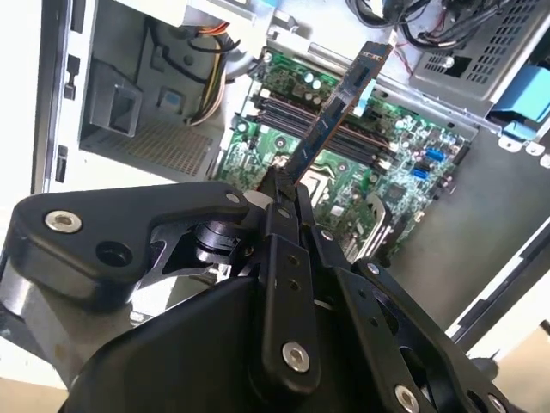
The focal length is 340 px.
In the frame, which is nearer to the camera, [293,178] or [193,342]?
[193,342]

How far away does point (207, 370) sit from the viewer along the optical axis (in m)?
0.060

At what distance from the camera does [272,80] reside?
334 millimetres

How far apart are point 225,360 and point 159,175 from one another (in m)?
0.186

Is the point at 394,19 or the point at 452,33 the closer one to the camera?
the point at 452,33

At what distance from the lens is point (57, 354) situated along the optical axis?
0.063 metres

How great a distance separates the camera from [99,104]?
204 millimetres

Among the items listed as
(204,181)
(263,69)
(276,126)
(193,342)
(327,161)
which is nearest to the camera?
(193,342)

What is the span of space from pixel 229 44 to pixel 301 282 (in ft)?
0.957

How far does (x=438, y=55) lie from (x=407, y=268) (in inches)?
9.27

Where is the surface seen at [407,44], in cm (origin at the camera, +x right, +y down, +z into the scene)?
(13.3, -16.0, 33.5)

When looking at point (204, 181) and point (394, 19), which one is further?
point (394, 19)

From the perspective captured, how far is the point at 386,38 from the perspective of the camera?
332mm

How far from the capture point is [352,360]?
0.074 m

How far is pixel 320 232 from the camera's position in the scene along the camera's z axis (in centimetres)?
12.6

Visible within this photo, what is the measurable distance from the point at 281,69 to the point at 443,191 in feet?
0.746

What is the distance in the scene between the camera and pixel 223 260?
4.27 inches

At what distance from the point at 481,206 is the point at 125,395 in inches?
14.16

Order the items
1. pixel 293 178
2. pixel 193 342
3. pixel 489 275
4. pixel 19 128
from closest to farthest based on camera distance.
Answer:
pixel 193 342 → pixel 293 178 → pixel 19 128 → pixel 489 275

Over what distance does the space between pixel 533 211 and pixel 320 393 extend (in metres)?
0.281

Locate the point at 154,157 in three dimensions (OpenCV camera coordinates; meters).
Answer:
(-0.088, -0.036, 0.250)

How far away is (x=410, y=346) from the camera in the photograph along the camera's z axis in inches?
3.70

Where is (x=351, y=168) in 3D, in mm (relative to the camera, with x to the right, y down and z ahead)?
(87, -42, 380)
